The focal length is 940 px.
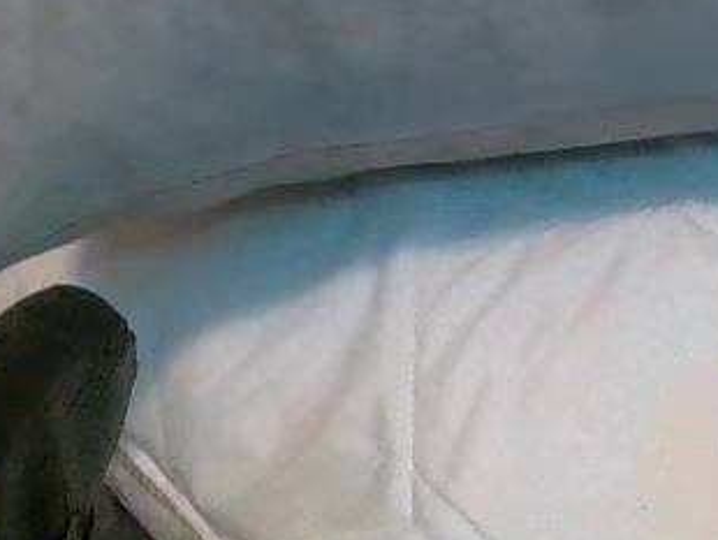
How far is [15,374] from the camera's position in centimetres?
8.1

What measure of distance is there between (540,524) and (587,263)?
3.16 inches

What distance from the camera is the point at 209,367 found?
33.8 cm

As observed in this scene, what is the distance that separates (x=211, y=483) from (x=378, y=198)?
0.116 m

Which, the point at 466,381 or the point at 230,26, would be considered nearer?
the point at 230,26

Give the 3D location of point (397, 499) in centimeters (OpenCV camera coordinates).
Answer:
(1.2, 7.0, 28.3)

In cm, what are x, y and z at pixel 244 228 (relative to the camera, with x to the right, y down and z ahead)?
(-4.3, -1.5, 35.0)

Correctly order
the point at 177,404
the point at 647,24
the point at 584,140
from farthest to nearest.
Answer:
the point at 177,404 > the point at 584,140 > the point at 647,24

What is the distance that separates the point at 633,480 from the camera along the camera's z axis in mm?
247

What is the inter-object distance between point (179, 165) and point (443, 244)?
0.090 metres

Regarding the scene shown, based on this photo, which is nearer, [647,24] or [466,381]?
[647,24]

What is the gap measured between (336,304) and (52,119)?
10.9 centimetres

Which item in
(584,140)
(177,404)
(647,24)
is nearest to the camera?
(647,24)

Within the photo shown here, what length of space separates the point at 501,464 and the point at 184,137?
130 mm

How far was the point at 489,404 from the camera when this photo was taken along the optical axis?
277mm

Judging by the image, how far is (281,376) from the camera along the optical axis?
1.052 feet

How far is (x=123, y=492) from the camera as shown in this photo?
40.4cm

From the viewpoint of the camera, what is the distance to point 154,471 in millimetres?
358

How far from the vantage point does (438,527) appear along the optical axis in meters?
0.272

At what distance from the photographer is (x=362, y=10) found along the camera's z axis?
0.228 metres

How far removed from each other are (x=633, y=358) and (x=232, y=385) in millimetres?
141

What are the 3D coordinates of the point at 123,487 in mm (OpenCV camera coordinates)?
(-100, 93, 402)
